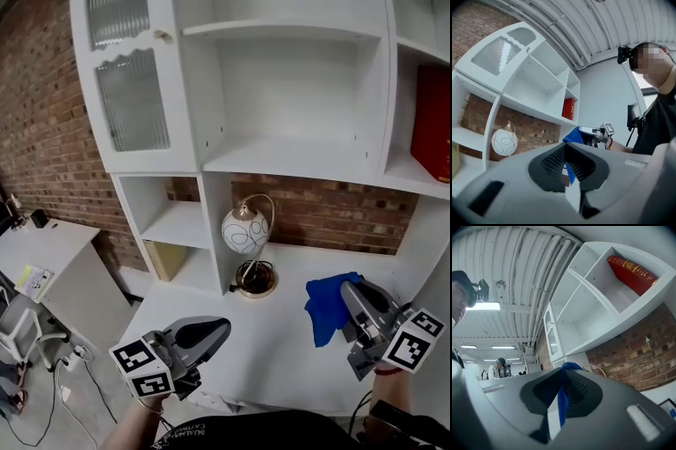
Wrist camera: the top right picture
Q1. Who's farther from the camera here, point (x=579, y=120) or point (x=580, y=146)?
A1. point (x=579, y=120)

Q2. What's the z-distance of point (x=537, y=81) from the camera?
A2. 583 millimeters

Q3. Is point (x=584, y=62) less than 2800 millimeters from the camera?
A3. yes

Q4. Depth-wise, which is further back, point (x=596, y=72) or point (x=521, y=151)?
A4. point (x=596, y=72)

